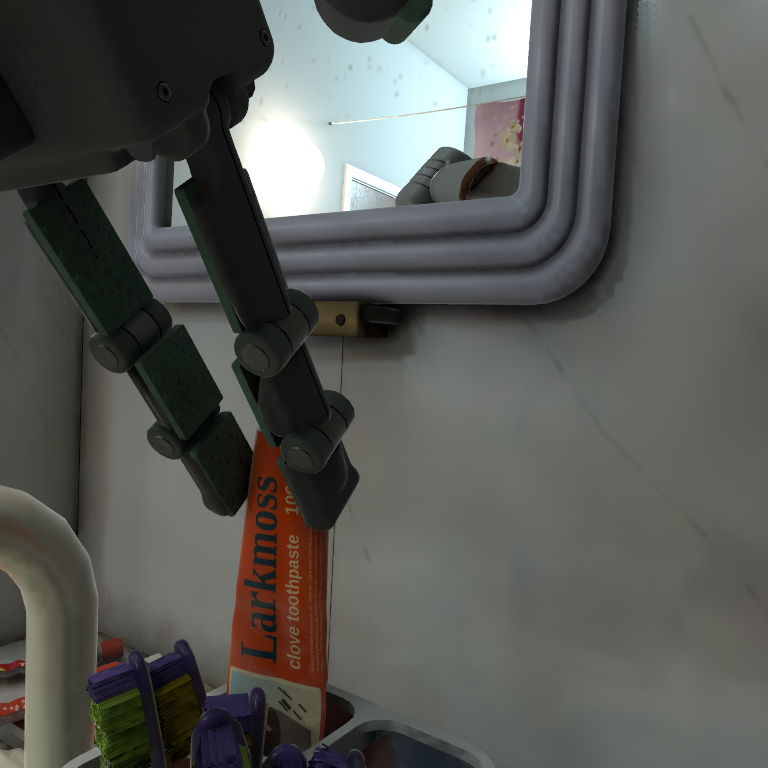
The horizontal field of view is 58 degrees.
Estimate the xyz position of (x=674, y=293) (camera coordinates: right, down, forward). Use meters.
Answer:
(0.133, -0.041, 0.314)

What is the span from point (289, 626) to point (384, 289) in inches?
7.50

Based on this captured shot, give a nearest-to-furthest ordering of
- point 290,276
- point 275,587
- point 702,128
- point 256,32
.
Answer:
point 256,32
point 275,587
point 702,128
point 290,276

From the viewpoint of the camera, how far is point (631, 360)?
32.6 cm

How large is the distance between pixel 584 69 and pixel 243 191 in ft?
0.695

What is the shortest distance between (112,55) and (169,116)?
1.6cm

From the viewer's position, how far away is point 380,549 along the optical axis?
0.411 m

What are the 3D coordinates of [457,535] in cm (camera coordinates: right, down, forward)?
(4.1, 8.4, 38.1)

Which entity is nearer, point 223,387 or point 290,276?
point 290,276

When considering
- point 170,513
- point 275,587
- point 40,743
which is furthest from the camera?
point 170,513

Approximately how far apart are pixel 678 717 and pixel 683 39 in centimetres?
30.8

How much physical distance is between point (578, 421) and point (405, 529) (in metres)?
0.122

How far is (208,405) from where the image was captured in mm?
253

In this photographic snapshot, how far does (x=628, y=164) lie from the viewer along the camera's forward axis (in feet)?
1.067

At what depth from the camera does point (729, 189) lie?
30.1 centimetres

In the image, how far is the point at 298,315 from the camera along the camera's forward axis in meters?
0.205

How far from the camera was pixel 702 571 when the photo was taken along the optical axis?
0.309 metres

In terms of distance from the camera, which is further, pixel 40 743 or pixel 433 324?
pixel 433 324

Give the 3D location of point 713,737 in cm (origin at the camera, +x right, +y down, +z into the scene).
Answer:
(14.7, 15.8, 30.8)

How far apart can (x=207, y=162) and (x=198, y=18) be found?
0.032 meters

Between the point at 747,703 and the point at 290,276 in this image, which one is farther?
the point at 290,276

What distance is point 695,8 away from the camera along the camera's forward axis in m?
0.308

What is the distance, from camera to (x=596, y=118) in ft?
1.026
